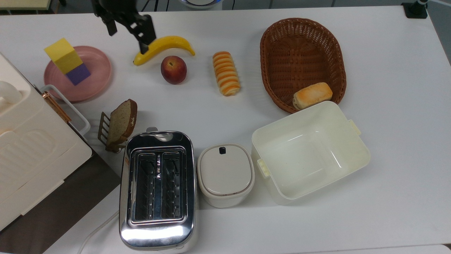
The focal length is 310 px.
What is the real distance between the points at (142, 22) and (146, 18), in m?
0.012
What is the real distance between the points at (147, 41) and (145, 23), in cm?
4.0
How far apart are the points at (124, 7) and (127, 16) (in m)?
0.030
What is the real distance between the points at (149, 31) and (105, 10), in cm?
13.3
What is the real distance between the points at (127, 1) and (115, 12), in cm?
6.3
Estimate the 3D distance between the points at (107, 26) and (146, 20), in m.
0.131
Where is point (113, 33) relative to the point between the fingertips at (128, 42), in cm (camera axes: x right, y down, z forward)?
-3.6, -2.3, 0.8
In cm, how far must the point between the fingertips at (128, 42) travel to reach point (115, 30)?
4.4
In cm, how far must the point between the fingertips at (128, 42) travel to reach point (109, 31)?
4.7
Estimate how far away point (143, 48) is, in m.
0.691
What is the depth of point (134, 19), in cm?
62.9
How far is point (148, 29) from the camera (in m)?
0.639
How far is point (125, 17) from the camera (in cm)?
63.3
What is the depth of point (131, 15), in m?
0.622
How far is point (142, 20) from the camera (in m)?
0.616
